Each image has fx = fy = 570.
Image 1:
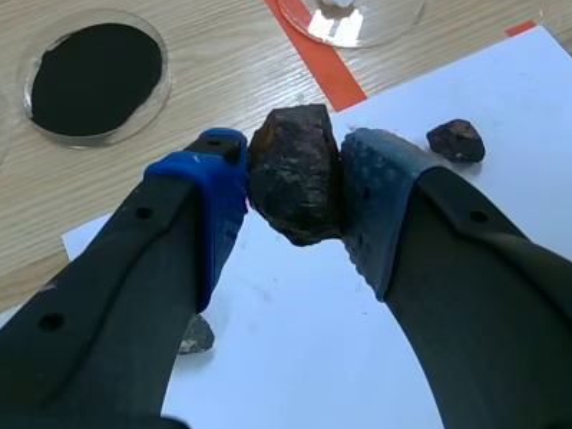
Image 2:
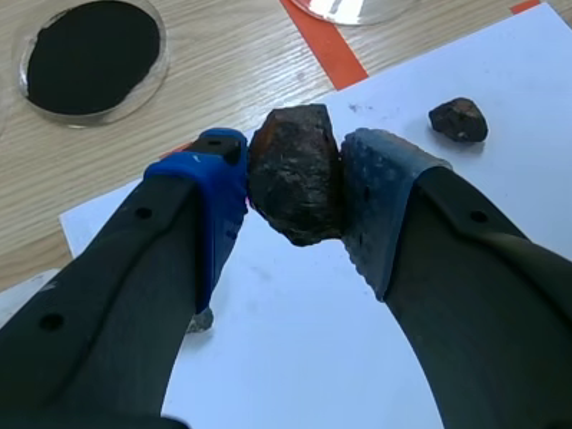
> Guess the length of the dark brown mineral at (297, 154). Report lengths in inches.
Looks like 1.3 inches.
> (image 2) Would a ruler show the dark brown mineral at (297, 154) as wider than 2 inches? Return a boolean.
False
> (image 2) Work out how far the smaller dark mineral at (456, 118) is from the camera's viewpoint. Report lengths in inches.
Its depth is about 10.8 inches.
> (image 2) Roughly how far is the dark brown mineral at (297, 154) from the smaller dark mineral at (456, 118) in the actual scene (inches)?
Looks like 6.7 inches.
